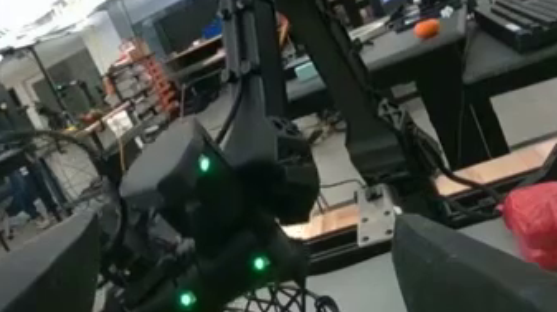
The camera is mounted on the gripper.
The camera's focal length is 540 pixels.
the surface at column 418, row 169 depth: 661 millimeters.
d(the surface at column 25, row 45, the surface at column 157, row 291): 4940 millimeters.
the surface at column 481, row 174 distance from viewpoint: 760 millimeters.
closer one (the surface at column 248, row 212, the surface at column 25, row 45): The surface at column 248, row 212.
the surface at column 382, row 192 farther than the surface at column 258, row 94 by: 333 millimeters.
